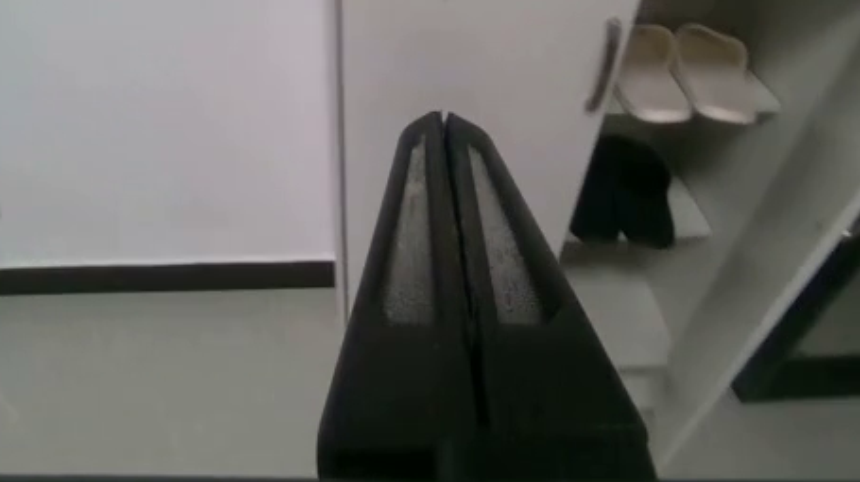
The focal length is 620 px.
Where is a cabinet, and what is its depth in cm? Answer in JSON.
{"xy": [471, 21], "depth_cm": 48.0}
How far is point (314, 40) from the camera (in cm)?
76.5
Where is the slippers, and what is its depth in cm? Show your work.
Pixel: (694, 72)
Edges: (675, 74), (747, 74)
Span in the image = 747 − 675 = 72 px
Actual span ≈ 7.8 cm
Distance = focal length × actual span ÷ span in the image = 620 × 7.8 ÷ 72 = 67.2 cm
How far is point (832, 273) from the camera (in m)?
0.78
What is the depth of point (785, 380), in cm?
98.2
